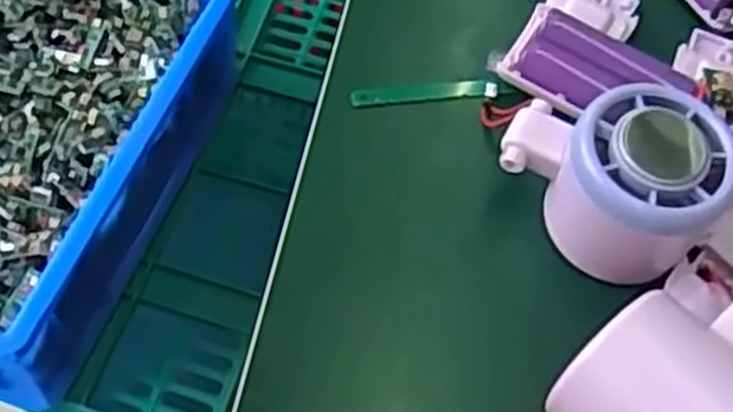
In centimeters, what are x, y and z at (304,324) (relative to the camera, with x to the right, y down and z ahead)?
(-2.8, 5.3, 42.2)

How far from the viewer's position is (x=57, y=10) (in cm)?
69.7

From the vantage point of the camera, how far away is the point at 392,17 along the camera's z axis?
39.9 cm

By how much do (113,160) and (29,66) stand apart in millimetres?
124

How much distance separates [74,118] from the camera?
0.664 metres

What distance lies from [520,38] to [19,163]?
417 mm

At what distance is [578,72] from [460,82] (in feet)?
0.158

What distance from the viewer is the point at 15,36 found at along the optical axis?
27.35 inches

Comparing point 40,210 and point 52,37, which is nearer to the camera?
point 40,210

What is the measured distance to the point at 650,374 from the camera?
0.894ft

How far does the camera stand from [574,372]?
0.283 meters

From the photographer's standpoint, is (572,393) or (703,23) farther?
(703,23)

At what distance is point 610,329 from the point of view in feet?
0.925

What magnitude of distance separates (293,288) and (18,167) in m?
0.326

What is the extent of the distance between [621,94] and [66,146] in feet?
1.450

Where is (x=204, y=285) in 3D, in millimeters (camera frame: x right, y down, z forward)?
(-124, 59, 702)

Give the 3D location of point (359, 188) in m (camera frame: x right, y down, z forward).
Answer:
(-0.003, -0.008, 0.396)

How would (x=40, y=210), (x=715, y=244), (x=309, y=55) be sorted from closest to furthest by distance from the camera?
1. (x=715, y=244)
2. (x=40, y=210)
3. (x=309, y=55)

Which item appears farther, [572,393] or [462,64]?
[462,64]

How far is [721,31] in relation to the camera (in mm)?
399

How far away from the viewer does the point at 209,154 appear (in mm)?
762

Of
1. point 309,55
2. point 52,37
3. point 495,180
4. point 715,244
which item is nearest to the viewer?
point 715,244

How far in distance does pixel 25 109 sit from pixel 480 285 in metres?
0.417
